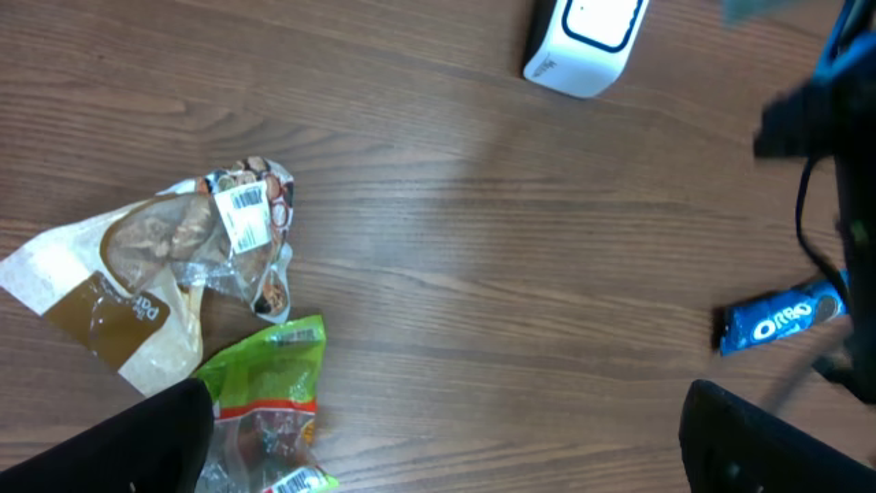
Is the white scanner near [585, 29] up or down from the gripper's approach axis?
Up.
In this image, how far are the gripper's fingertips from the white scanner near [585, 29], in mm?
425mm.
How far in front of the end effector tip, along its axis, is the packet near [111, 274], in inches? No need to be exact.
9in.
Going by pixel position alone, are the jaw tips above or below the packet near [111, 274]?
Below.
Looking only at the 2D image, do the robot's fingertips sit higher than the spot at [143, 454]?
Yes.
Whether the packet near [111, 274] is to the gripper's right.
No.
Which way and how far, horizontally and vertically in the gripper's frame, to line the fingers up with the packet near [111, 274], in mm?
250mm to the left, 93mm down.
